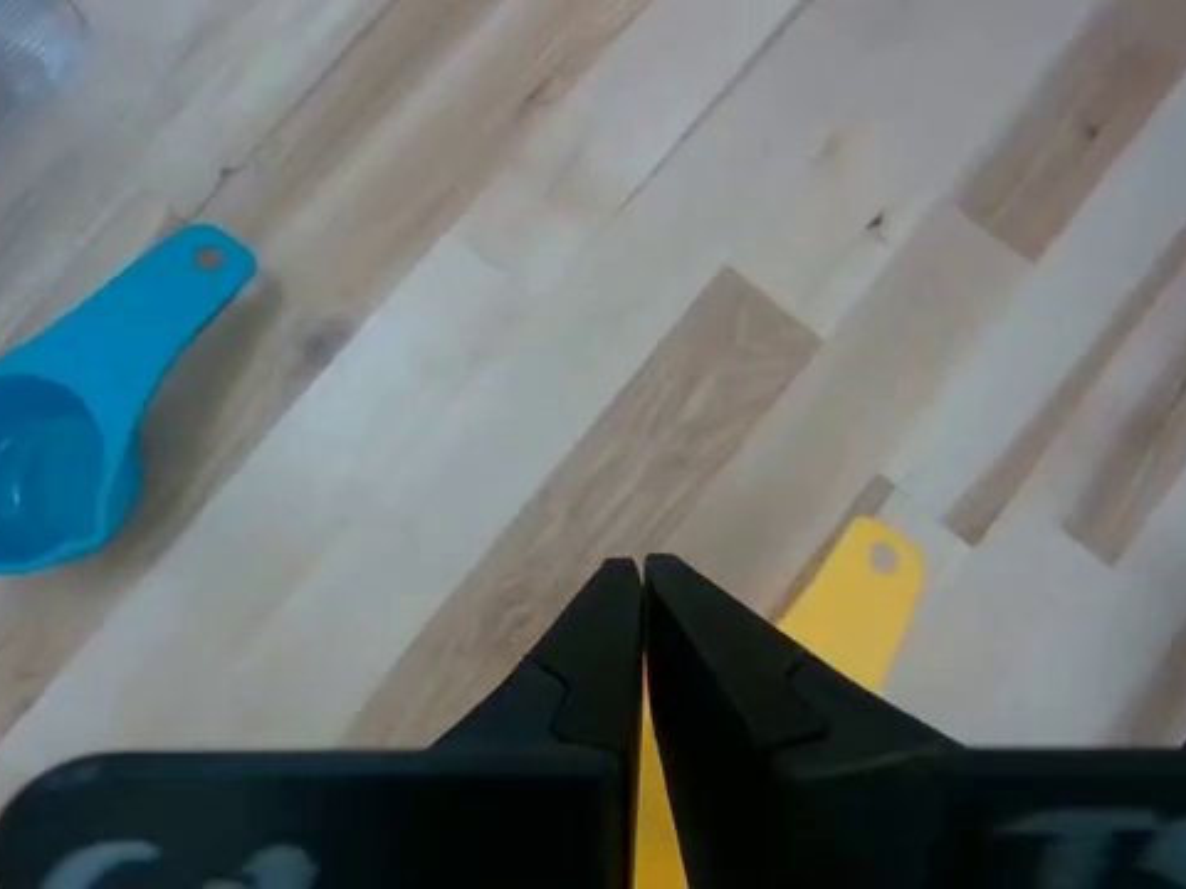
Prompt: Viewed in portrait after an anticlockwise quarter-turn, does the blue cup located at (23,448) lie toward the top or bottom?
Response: bottom

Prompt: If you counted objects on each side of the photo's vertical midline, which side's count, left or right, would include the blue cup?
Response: left

